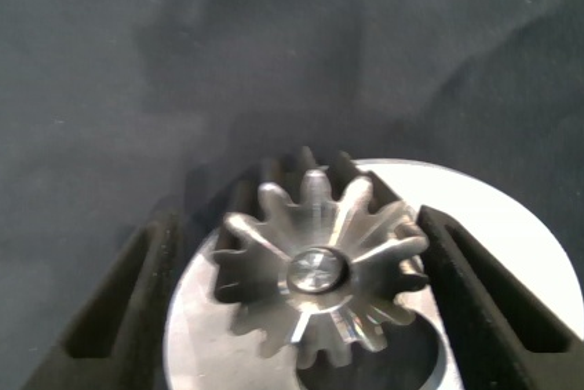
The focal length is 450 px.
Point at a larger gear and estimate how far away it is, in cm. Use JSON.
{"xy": [311, 273], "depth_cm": 10.5}
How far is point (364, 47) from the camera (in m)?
0.120
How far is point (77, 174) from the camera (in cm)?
13.7
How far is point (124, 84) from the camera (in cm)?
12.7
